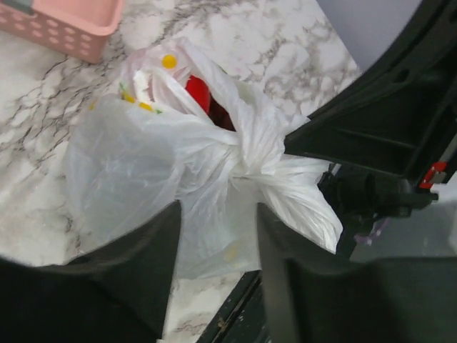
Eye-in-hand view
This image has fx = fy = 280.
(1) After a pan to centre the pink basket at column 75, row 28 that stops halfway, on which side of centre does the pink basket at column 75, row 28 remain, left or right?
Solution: Left
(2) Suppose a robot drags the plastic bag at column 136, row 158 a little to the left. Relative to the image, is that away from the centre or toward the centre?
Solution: Away from the centre
